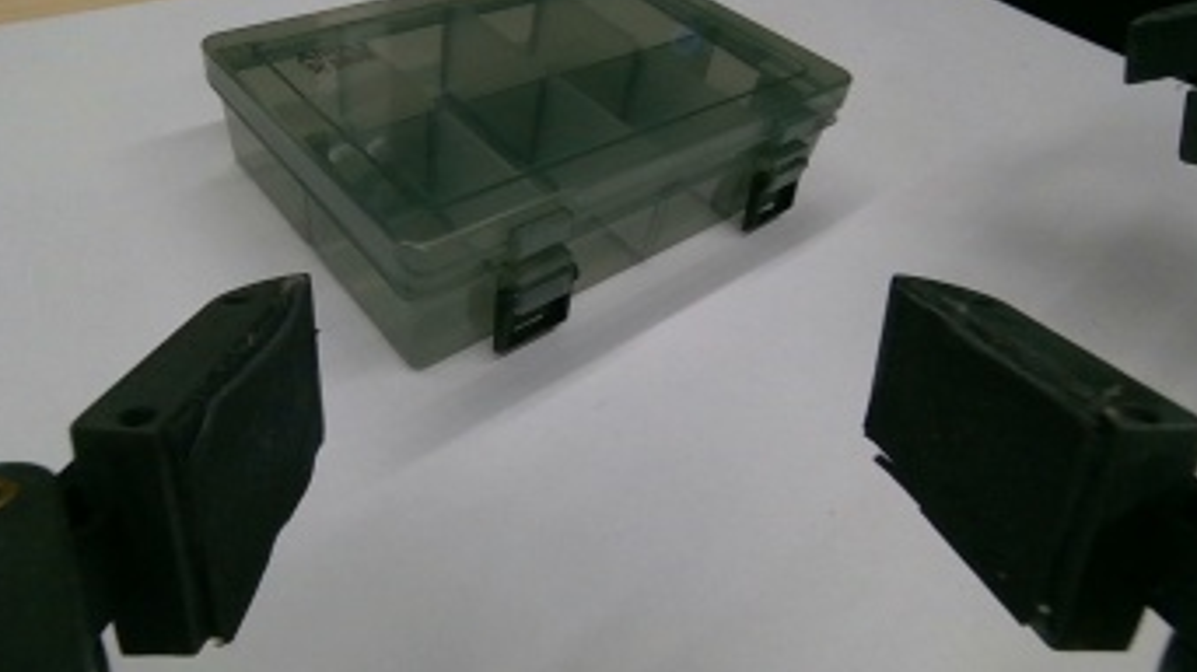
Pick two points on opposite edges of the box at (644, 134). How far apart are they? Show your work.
Real span ≈ 20.8 cm
Edge pixels: (280, 207), (843, 95)
Apparent span = √((843 − 280)² + (207 − 95)²) = 574 px
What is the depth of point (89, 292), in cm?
23.1
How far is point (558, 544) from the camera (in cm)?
19.5
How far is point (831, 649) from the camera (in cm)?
18.5
